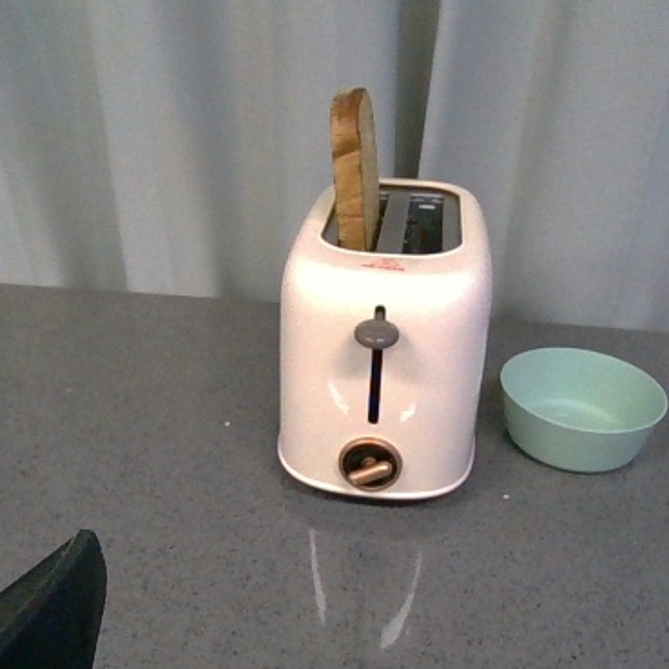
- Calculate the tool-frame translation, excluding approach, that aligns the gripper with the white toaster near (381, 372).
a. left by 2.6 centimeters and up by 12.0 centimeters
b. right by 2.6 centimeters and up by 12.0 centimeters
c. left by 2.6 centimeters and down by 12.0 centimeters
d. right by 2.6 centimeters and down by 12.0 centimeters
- d
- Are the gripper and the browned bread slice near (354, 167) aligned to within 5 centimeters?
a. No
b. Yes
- b
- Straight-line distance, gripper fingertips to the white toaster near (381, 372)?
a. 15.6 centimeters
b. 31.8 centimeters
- b
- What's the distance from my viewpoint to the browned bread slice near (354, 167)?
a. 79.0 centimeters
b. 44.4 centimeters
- b
